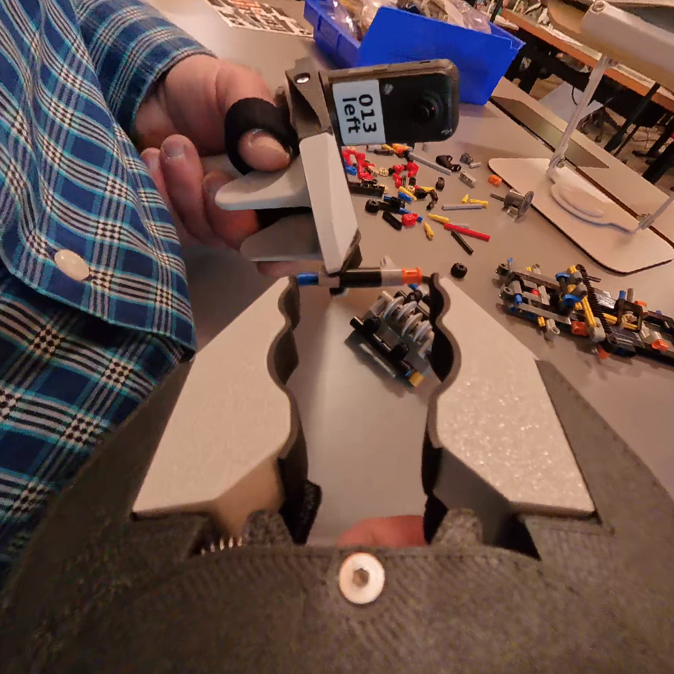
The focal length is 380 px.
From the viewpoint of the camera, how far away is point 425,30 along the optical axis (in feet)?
1.612

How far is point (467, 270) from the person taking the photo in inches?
12.17

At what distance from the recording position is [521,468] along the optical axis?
6.7cm

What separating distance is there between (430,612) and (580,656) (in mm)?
17

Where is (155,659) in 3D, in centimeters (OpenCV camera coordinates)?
(-2.0, 3.5, 4.7)

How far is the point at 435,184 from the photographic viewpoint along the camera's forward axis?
40.7 centimetres

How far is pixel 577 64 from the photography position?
5.666ft

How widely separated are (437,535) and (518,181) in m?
0.512

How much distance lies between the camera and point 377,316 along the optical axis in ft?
0.780

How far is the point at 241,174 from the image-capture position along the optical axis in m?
0.202

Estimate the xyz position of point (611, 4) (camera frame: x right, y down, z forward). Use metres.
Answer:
(0.270, -0.326, 0.330)

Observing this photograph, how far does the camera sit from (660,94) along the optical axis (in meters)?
1.273

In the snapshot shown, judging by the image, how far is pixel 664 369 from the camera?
29.7cm

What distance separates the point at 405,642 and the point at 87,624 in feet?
0.131

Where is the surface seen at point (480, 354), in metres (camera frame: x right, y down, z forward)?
(0.036, 0.004, 0.092)

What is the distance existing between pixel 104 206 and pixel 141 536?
118 millimetres
